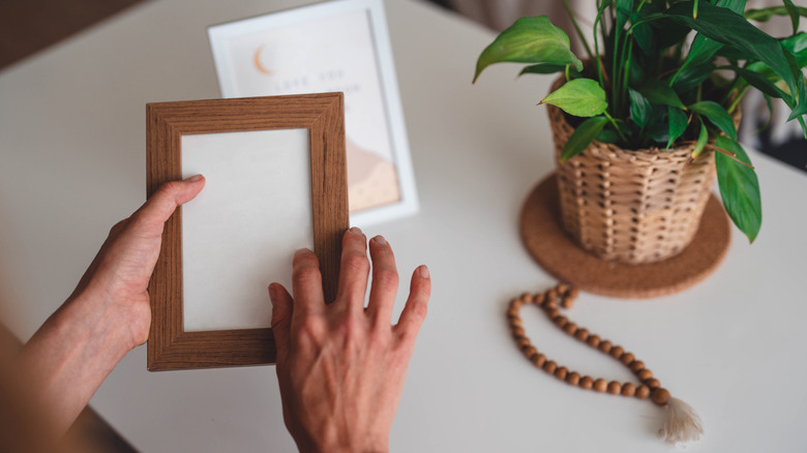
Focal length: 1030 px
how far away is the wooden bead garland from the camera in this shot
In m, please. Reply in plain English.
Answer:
The distance from the camera to the wooden bead garland is 0.885 metres.
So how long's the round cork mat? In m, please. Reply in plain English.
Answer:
From one end to the other, the round cork mat is roughly 0.187 metres.
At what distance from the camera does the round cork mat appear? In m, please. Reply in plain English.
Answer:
Along the camera's viewing axis, the round cork mat is 0.967 metres out.
